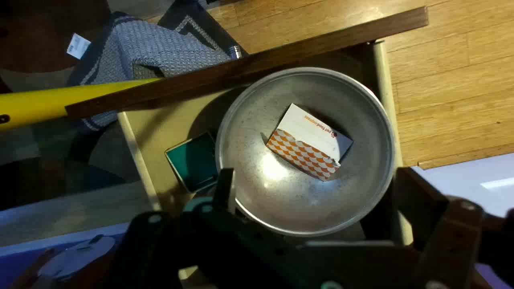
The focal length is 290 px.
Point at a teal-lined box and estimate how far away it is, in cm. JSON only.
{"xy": [193, 162], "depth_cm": 41.0}
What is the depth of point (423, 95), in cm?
128.3
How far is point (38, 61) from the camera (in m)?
1.425
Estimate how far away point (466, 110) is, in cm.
127.6
